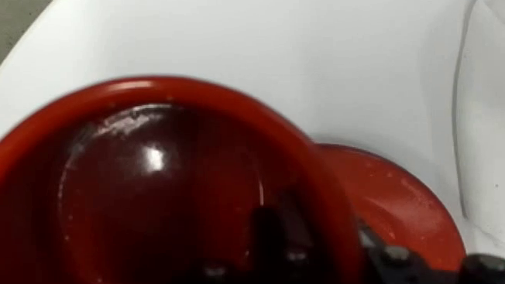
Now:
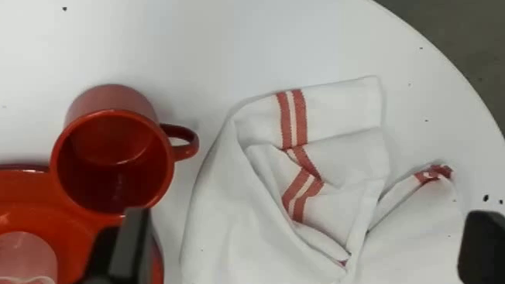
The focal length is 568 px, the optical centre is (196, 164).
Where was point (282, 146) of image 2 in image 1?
out of view
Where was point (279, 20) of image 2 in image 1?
out of view
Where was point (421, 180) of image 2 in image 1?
out of view
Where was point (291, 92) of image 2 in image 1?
out of view
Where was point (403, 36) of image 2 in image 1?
out of view
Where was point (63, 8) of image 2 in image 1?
out of view
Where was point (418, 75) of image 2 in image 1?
out of view
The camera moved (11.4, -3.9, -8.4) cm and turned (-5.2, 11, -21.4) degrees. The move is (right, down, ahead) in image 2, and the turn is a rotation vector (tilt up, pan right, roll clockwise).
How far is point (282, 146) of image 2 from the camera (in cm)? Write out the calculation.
Match in image 1: out of view, so can't triangulate
Depth by eye ≈ 50.8 cm
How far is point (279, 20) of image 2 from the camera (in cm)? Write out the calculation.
Match in image 1: out of view, so can't triangulate
Depth by eye ≈ 46.9 cm
